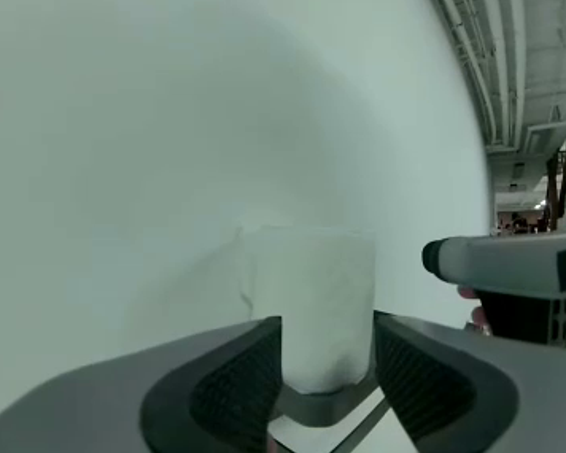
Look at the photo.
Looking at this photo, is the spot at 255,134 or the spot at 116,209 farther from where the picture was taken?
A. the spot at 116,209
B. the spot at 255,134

B. the spot at 255,134

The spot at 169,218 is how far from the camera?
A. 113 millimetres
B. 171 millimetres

B. 171 millimetres

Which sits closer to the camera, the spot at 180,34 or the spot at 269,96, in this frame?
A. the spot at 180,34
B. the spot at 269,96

A. the spot at 180,34

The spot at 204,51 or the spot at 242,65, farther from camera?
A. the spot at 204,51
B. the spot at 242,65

B. the spot at 242,65

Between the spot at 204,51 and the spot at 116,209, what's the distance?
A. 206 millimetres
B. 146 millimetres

B. 146 millimetres

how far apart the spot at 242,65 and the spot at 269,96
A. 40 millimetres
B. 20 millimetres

A. 40 millimetres

